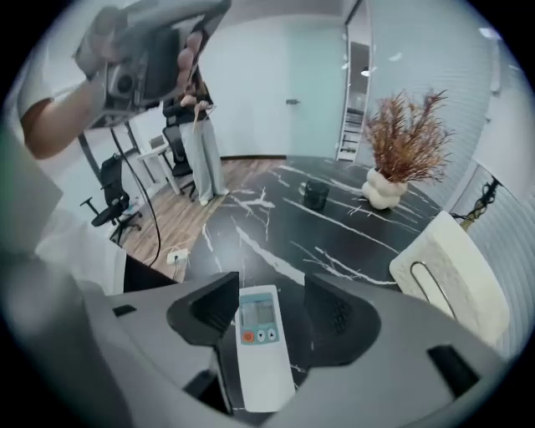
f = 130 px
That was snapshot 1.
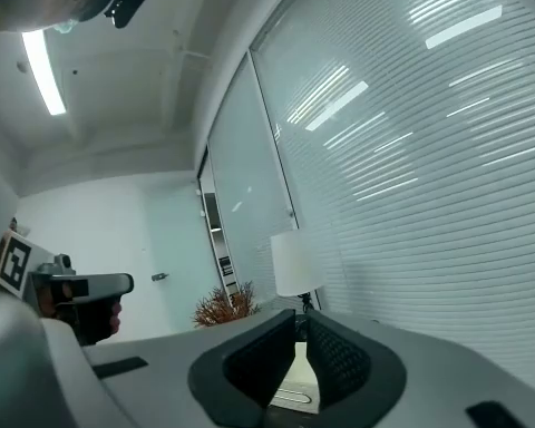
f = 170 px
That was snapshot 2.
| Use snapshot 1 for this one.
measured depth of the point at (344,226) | 24.7 cm |
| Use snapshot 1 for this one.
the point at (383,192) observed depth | 24.2 cm |
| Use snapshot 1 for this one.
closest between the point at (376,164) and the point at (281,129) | The point at (376,164) |
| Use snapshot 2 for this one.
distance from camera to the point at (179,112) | 249.5 cm |
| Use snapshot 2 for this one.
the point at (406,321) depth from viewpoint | 34.7 cm |
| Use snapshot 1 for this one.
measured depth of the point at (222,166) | 234.3 cm |
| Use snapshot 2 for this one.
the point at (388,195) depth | 38.4 cm |
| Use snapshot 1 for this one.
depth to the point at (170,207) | 158.7 cm |
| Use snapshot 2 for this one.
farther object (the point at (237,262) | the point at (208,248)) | The point at (208,248) |
